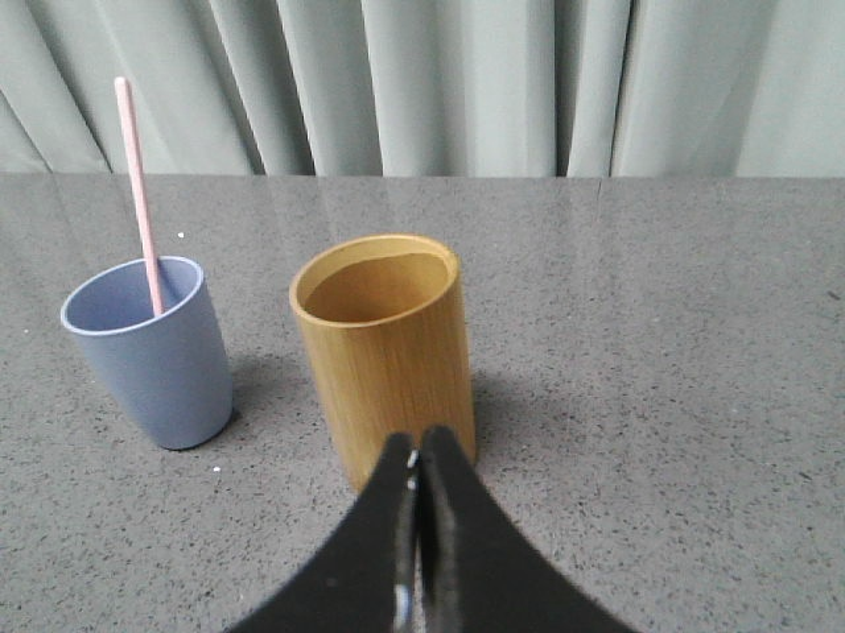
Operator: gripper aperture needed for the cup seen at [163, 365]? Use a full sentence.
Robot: Measured across, the cup seen at [163, 365] comes to 7.0 cm.
